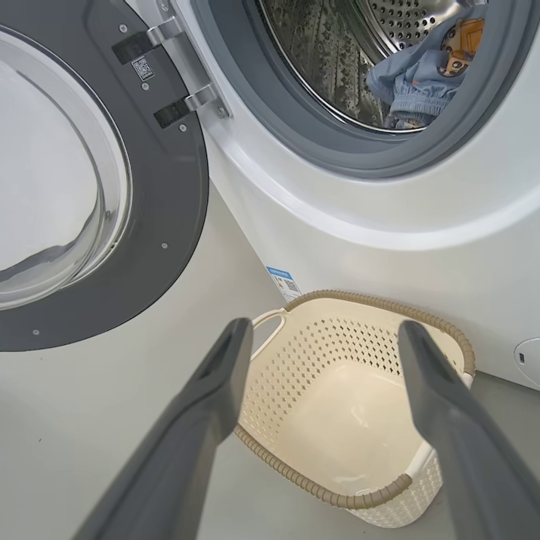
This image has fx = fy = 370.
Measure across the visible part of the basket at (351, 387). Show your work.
Real size: about 22.2 cm
Endpoints: (319, 499), (378, 298)
Apparent size = sqrt((378 - 319)^2 + (499 - 298)^2) = 209 px
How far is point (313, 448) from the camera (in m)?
0.497
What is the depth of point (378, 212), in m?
0.385
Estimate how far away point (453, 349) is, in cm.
37.5
